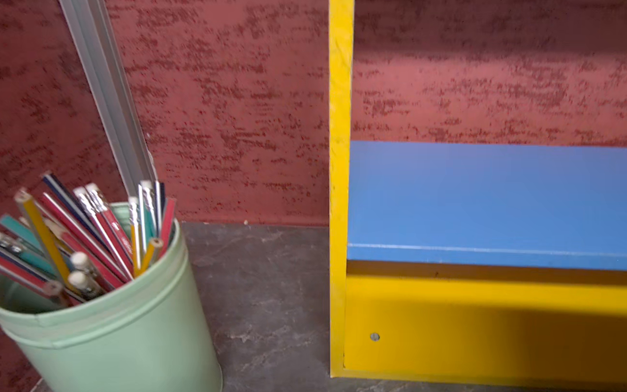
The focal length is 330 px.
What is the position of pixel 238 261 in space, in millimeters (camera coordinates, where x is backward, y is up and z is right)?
(-445, -85, -100)

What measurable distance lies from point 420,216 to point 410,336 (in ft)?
0.447

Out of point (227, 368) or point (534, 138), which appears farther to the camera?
point (534, 138)

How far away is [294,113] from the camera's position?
46.6 cm

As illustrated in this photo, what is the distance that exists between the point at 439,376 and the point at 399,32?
14.22 inches

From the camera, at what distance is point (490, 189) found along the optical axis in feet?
0.950

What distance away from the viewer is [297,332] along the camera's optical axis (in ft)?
1.117

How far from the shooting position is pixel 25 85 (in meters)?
0.363

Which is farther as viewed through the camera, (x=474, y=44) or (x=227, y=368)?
(x=474, y=44)

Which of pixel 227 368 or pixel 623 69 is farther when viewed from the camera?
pixel 623 69

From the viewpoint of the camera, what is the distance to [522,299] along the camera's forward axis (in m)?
0.349

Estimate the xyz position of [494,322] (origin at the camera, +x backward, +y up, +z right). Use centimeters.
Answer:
(-32.6, -12.7, 19.5)

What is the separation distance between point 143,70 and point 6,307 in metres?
0.344

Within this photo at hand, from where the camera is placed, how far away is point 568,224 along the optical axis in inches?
9.36

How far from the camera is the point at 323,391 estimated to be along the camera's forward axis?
0.283m

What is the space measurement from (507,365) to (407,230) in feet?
0.582

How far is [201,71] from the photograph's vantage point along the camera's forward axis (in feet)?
1.501

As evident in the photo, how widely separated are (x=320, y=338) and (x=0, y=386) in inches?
12.19

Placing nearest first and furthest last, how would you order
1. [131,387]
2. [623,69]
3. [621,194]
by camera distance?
1. [131,387]
2. [621,194]
3. [623,69]

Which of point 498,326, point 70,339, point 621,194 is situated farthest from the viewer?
point 498,326

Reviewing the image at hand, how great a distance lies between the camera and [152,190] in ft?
0.803

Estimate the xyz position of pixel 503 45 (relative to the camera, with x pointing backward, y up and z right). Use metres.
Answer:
(-0.399, 0.168, 0.231)

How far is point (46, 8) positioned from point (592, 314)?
669 millimetres
